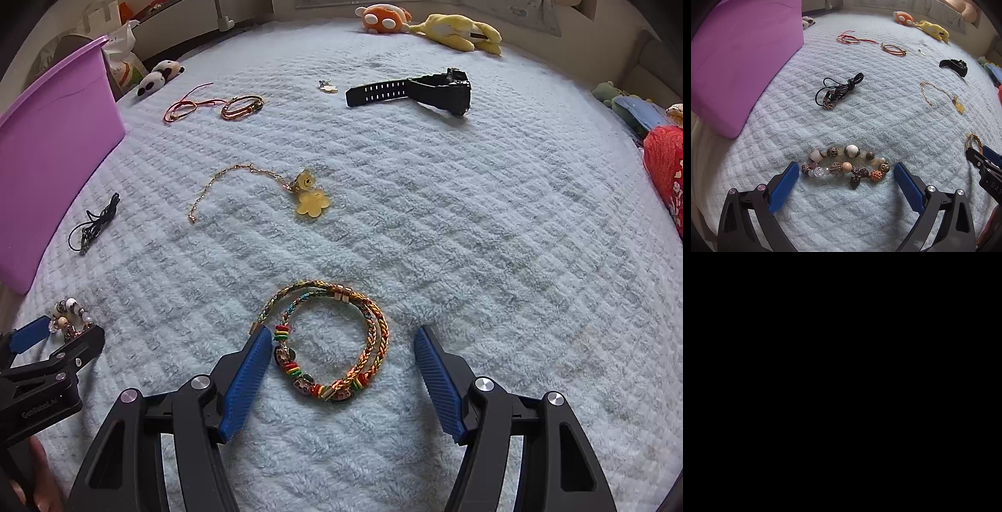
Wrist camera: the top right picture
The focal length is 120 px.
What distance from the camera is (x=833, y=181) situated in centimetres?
10.0

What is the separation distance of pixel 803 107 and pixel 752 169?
102 millimetres

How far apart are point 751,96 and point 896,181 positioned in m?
0.223

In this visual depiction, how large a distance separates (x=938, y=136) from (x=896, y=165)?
75 millimetres

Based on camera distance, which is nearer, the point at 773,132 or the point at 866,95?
the point at 773,132

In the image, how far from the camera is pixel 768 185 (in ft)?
0.217

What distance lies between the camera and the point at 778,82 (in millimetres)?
175

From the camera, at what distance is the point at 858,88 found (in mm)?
160

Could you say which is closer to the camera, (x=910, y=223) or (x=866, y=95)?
(x=910, y=223)

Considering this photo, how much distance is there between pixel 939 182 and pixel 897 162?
6.0 cm

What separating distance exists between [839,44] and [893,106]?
22.0 centimetres

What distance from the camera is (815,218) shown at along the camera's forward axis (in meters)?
0.082

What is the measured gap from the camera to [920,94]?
15.4 centimetres

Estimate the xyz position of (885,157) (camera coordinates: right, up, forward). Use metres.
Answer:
(0.038, -0.031, 0.111)

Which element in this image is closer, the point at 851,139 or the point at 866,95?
the point at 851,139

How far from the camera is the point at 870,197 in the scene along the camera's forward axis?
92 millimetres

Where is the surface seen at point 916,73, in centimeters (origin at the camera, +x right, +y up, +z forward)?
(13.6, 10.3, 18.5)

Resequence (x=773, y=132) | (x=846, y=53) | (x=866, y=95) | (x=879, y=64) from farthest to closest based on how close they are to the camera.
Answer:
(x=846, y=53)
(x=879, y=64)
(x=866, y=95)
(x=773, y=132)

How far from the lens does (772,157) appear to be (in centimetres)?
10.9

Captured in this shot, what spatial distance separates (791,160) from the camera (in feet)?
0.356

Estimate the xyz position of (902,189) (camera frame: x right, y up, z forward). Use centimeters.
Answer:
(4.8, -5.5, 8.5)

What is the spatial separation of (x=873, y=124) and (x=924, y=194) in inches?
3.48

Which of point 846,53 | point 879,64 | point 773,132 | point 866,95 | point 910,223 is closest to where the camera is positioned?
point 910,223
